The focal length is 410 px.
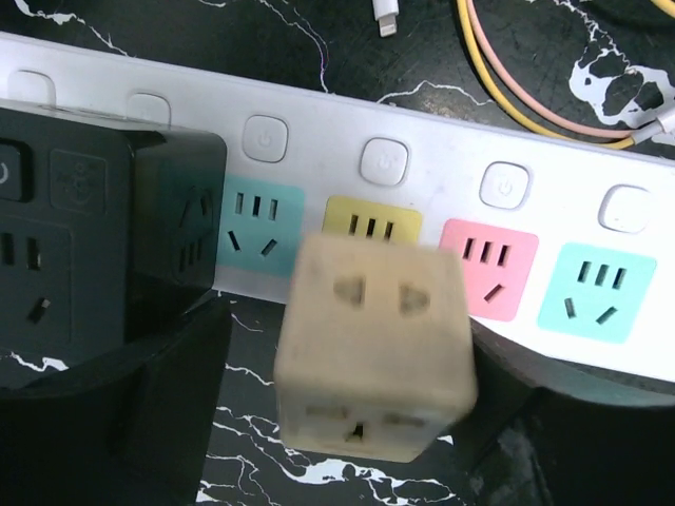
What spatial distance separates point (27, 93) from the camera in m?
0.143

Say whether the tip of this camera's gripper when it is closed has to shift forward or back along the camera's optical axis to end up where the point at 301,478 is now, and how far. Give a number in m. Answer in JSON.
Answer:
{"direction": "forward", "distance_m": 0.066}

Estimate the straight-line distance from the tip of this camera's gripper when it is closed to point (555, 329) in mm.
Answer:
82

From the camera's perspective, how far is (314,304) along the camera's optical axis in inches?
4.16

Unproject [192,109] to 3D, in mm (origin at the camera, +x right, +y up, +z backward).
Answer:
(-50, 51, -141)

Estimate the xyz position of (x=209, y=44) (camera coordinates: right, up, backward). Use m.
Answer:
(-0.052, 0.085, -0.163)

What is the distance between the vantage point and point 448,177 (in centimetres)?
14.0

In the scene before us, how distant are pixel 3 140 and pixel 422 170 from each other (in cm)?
11.3

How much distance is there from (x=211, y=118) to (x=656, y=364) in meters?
0.184

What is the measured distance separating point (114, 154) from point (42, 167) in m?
0.017

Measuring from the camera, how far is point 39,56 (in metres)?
0.140

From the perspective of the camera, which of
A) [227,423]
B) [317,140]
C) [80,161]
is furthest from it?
[227,423]

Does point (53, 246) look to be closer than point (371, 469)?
Yes

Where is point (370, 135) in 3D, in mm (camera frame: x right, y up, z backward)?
(11, 41, -138)

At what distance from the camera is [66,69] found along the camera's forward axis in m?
0.140

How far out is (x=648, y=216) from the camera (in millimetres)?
138

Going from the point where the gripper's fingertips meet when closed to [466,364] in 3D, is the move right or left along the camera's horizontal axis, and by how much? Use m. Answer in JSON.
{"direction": "right", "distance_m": 0.033}

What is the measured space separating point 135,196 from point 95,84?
79 mm

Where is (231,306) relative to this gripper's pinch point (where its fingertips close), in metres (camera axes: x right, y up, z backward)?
(-0.048, -0.004, -0.042)

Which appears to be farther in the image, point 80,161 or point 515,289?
point 515,289

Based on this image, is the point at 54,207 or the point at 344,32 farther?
the point at 344,32

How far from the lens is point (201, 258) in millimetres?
137

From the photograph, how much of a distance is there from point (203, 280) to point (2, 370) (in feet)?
0.504

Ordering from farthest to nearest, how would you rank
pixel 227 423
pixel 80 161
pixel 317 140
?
pixel 227 423
pixel 317 140
pixel 80 161

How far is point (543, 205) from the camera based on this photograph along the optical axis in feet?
0.459

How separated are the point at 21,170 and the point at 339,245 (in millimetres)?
77

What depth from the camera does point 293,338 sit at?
3.91 inches
